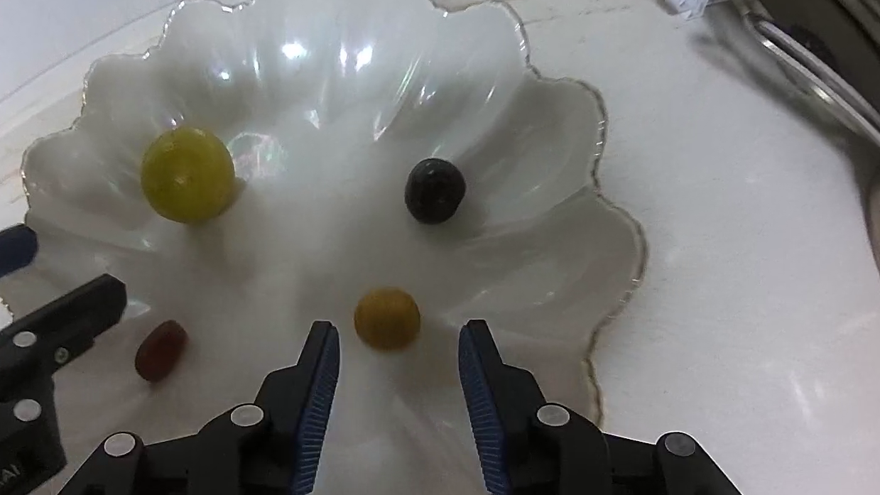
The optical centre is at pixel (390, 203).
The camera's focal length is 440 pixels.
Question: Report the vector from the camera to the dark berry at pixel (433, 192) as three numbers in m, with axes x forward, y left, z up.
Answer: (0.188, -0.015, 0.010)

